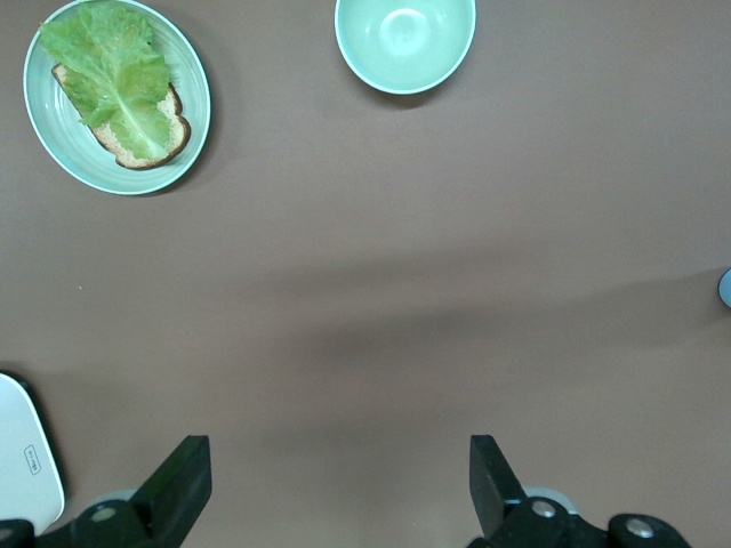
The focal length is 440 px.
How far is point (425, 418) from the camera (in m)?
0.579
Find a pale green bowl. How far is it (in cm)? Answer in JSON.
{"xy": [402, 46], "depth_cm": 46.5}
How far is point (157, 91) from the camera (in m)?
0.471
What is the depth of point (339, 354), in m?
0.560
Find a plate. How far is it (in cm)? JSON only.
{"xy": [66, 139], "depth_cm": 49.2}
